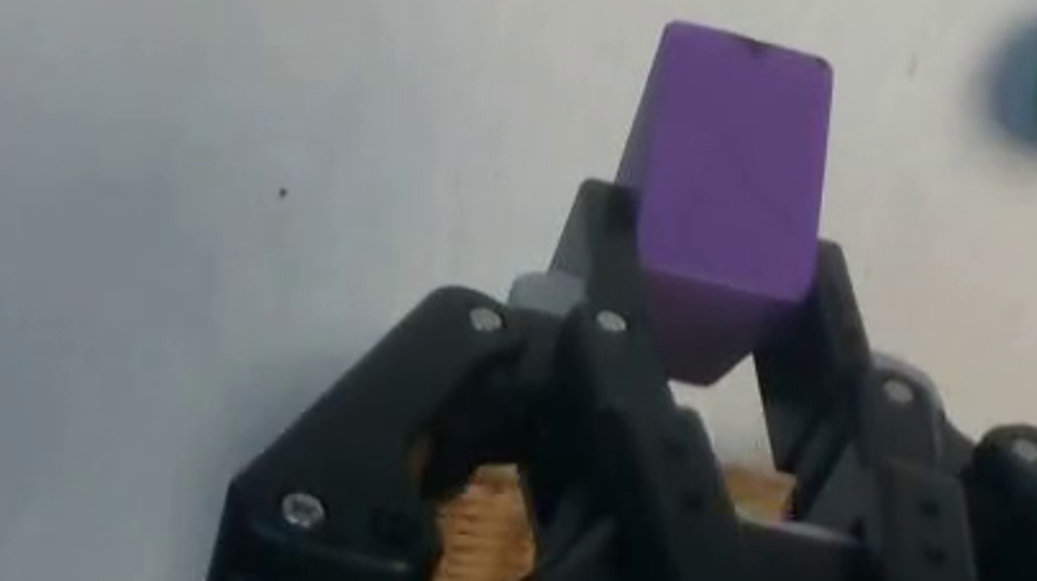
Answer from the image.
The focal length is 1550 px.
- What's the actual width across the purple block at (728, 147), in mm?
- 25 mm
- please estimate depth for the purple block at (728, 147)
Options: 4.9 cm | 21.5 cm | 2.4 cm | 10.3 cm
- 21.5 cm
